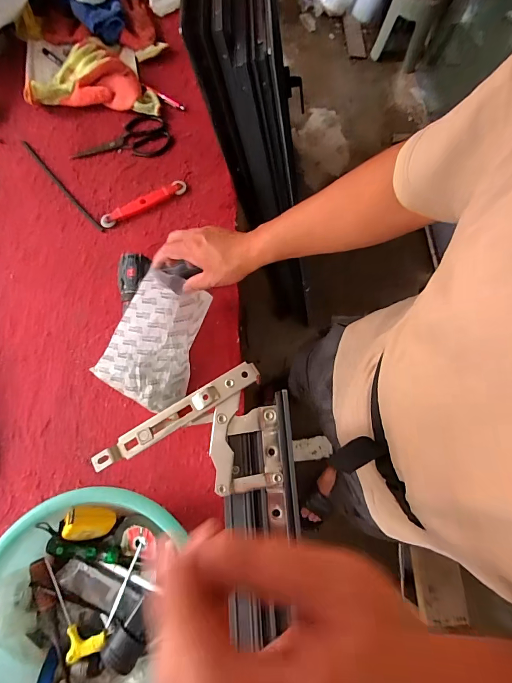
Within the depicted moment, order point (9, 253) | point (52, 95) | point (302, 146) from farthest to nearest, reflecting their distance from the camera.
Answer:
point (302, 146) > point (52, 95) > point (9, 253)

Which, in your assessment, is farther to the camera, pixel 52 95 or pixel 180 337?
pixel 52 95

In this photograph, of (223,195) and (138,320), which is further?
(223,195)

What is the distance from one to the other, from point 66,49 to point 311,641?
1249mm

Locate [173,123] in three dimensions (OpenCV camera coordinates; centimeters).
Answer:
(-19.6, -51.7, 85.3)

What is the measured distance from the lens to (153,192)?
0.777 metres

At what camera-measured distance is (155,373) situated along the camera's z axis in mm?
605

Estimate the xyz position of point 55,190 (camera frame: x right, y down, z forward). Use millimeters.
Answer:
(-438, -330, 785)

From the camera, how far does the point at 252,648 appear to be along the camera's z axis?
0.139 m

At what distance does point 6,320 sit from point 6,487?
1.009 ft

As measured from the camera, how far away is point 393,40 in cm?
216.7

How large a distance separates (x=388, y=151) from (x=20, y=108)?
0.924 m

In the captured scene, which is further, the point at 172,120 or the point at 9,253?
the point at 172,120

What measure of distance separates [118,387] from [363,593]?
1.794 ft

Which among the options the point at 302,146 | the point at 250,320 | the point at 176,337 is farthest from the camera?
the point at 302,146

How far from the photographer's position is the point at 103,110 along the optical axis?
2.819 feet

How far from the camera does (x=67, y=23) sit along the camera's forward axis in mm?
982

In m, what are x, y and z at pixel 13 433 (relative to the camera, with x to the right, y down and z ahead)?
(-0.426, 0.162, 0.629)

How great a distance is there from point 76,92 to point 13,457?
0.806 metres

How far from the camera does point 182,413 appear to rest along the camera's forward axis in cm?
32.2

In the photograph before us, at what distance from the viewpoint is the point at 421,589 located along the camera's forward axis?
110.5 cm

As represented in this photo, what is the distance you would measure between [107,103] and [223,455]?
3.023ft

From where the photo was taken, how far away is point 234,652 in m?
0.136
